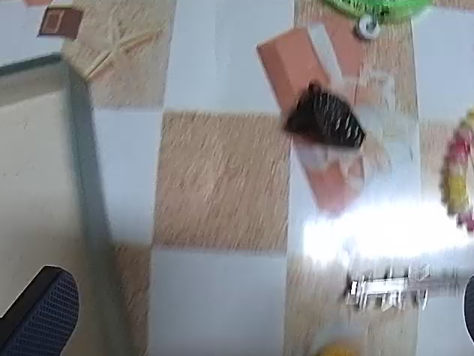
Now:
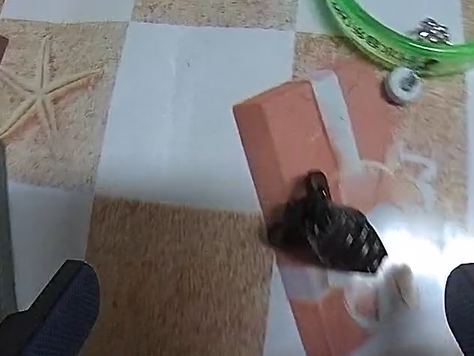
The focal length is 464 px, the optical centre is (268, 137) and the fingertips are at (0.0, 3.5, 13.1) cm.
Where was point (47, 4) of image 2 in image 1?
out of view
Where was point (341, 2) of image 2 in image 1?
out of view
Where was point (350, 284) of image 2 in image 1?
[343, 156]
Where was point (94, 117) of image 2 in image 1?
[159, 60]
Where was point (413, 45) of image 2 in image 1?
[373, 1]
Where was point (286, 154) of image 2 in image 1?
[294, 75]
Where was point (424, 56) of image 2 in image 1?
[380, 8]
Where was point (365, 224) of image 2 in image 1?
[349, 112]
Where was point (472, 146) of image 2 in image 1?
[418, 66]
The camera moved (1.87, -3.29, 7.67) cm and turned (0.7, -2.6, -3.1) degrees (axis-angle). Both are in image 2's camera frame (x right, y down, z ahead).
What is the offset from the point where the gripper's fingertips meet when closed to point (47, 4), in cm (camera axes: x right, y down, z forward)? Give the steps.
Match in image 1: out of view, so can't triangulate
Estimated depth ≈ 17.2 cm
Right of the camera ≈ -9.2 cm
Down from the camera ≈ -5.6 cm
Offset = (right, down, depth) − fingertips = (-9.2, -5.6, 17.2) − (0.0, 3.5, 13.1) = (-9.2, -9.1, 4.1) cm
Between the fingers? no
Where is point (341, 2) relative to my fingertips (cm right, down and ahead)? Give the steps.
Match in image 1: out of view, so can't triangulate
Estimated depth ≈ 15.0 cm
Right of the camera = (x − centre x) × depth / focal length = (341 − 268) × 15.0 / 464 = 2.4 cm
Down from the camera = (y − centre y) × depth / focal length = (2 − 137) × 15.0 / 464 = -4.4 cm
Offset = (right, down, depth) − fingertips = (2.4, -4.4, 15.0) − (0.0, 3.5, 13.1) = (2.4, -7.9, 1.9) cm
Between the fingers? no
